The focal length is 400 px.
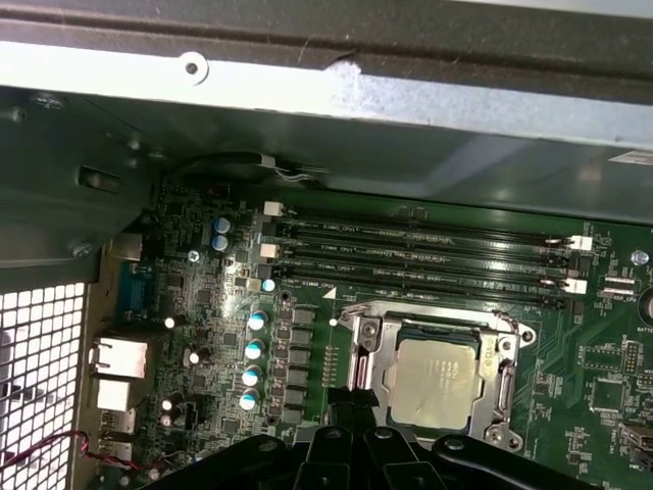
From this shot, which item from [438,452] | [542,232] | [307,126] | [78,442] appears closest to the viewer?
[438,452]

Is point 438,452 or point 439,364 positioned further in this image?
point 439,364

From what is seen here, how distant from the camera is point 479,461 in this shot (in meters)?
0.094

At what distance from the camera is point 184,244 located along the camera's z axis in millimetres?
212

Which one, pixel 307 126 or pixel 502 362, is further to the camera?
pixel 502 362

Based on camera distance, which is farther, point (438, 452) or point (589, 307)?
point (589, 307)

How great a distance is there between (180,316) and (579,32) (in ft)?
0.654

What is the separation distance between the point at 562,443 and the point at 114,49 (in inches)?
9.86

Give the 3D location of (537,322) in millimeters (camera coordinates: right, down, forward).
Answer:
(109, 37, 207)

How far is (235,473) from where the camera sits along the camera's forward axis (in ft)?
0.298

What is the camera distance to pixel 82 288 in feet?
0.572

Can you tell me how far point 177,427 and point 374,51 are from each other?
213 millimetres

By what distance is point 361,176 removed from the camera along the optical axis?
0.618 ft

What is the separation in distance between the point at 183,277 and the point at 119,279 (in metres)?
0.030

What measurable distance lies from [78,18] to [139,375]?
162 millimetres

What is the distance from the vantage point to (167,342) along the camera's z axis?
0.209m

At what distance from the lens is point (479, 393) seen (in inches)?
7.95

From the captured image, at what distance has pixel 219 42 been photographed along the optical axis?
6.1 centimetres

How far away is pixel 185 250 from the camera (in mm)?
212

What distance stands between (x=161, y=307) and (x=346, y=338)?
0.099m

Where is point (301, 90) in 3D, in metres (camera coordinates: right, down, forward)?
(-0.004, -0.024, 0.061)

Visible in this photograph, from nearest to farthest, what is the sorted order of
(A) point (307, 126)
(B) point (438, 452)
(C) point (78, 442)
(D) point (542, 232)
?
(B) point (438, 452) < (A) point (307, 126) < (C) point (78, 442) < (D) point (542, 232)

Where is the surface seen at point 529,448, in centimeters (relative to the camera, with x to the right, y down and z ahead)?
(10.6, 10.3, 20.8)
